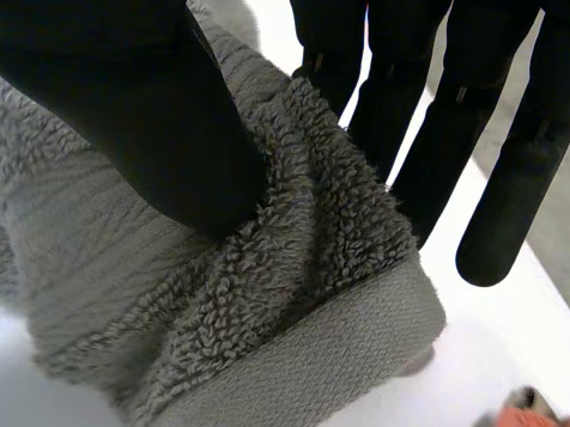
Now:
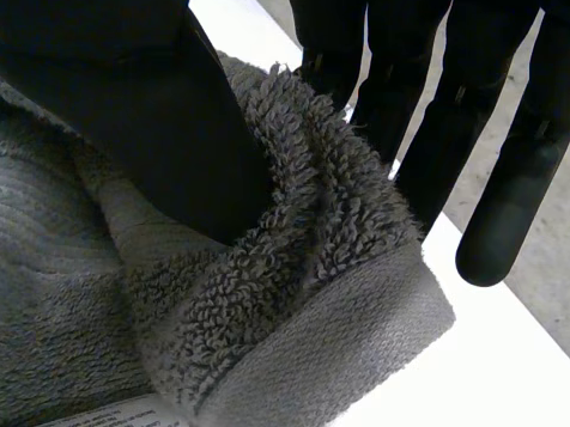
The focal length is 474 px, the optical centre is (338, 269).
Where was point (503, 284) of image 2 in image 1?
hidden
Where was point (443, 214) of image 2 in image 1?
hidden
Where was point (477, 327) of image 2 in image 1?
[446, 263]
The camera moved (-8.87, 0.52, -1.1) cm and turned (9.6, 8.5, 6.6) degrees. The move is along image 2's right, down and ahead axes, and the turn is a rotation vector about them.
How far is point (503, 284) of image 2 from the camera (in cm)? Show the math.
In image 1: hidden, so can't triangulate
Depth ≈ 59.2 cm
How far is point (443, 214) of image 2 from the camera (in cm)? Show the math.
In image 1: hidden, so can't triangulate
Depth ≈ 61.7 cm
